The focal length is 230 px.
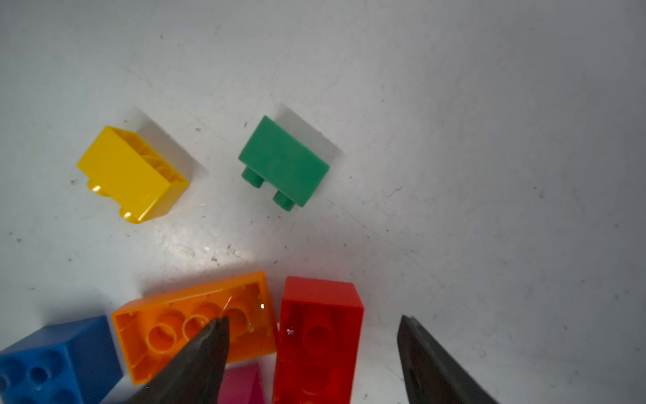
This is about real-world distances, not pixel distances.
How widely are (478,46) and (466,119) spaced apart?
30mm

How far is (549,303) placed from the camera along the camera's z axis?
11.5cm

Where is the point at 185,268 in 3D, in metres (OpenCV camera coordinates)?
(-0.060, 0.029, 0.106)

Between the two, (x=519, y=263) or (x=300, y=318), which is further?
(x=519, y=263)

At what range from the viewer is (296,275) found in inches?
4.27

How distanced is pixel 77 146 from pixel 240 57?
0.264 ft

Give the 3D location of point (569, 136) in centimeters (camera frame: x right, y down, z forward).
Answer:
(12.1, -2.9, 10.7)

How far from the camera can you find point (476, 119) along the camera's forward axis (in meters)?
0.105

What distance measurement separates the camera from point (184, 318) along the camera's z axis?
3.97 inches

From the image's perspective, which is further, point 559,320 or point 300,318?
point 559,320

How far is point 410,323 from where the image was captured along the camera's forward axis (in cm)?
9.3

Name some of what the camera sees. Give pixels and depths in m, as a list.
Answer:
- orange brick [164, 328]: 0.100 m

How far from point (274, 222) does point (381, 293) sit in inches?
2.41

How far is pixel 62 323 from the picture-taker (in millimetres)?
106

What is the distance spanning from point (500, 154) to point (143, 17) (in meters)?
0.169

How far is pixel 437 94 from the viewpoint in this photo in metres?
0.103

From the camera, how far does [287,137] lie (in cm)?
8.9
